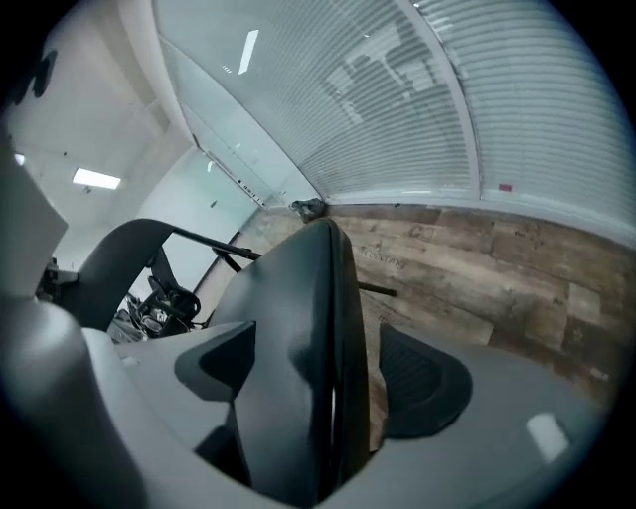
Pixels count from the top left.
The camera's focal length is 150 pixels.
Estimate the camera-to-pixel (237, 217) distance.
approx. 3.70 metres
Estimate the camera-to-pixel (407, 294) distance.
approx. 0.44 metres
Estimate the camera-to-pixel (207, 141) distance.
approx. 1.90 metres
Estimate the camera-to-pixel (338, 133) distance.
approx. 0.64 metres
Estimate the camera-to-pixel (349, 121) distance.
approx. 0.55 metres
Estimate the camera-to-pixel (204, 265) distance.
approx. 3.50 metres
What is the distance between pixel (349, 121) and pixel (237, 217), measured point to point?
approx. 3.90 metres
